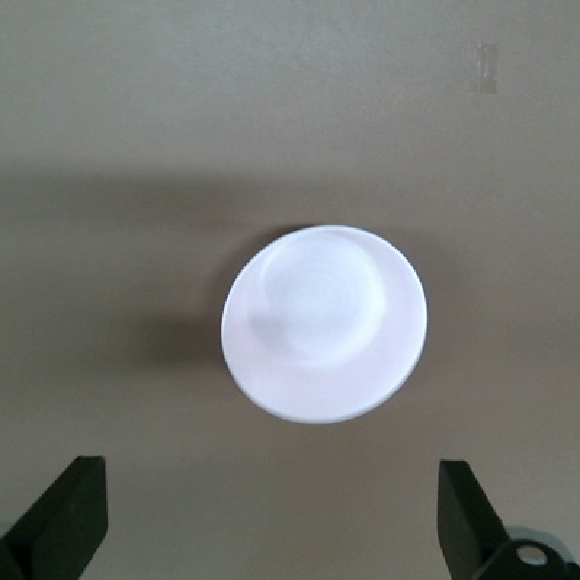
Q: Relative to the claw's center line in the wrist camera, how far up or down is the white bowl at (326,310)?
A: 11 millimetres up
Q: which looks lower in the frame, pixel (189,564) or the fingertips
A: pixel (189,564)
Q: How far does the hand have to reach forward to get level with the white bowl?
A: about 197 millimetres
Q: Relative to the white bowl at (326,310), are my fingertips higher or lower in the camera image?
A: lower
